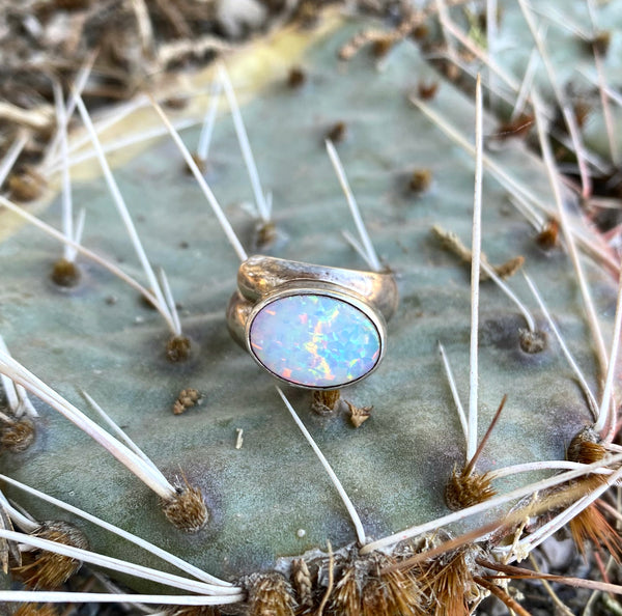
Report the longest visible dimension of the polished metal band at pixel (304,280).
~0.9 inches

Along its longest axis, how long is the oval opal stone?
~0.7 inches

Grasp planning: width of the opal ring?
~0.8 inches

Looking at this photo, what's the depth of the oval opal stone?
~4.6 inches

